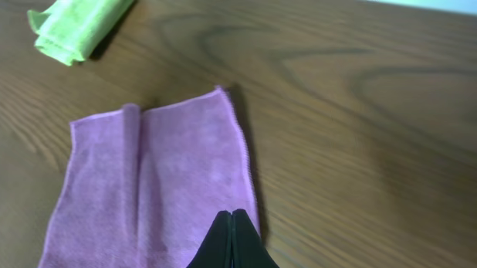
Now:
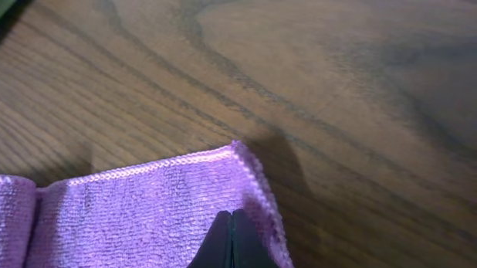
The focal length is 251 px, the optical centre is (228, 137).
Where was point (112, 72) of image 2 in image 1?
[166, 66]
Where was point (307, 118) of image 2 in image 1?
[250, 81]
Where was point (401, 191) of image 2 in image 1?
[280, 104]
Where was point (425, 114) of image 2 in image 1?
[292, 77]
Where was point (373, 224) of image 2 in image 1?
[269, 116]
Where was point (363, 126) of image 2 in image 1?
[270, 83]
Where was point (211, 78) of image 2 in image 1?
[212, 67]
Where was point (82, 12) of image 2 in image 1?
[147, 37]
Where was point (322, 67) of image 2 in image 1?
[257, 61]
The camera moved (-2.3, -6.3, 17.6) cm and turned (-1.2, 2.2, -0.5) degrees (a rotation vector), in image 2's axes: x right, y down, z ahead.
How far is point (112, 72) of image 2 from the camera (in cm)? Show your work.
Match in image 1: (166, 66)
Lens distortion: small
Without the rotation = (166, 66) rotated by (1.2, -2.2, 0.5) degrees = (156, 59)
Disparity in x = 156 − 112 = 44 px
Pixels from centre = 156 − 228 = -72 px
Depth = (focal length × move right − pixels from centre × move ahead) ÷ disparity = (251 × (-2.3) − (-72) × 17.6) ÷ 44 = (-577.3 − (-1267.2)) ÷ 44 = 689.9 ÷ 44 = 15.7 cm
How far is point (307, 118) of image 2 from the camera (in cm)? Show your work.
Match in image 1: (250, 81)
Lens distortion: small
Without the rotation = (250, 81) rotated by (1.2, -2.2, 0.5) degrees = (241, 76)
Disparity in x = 241 − 307 = -66 px
Pixels from centre = 241 − 228 = 13 px
Depth = (focal length × move right − pixels from centre × move ahead) ÷ disparity = (251 × (-2.3) − 13 × 17.6) ÷ (-66) = (-577.3 − 228.8) ÷ (-66) = -806.1 ÷ (-66) = 12.2 cm
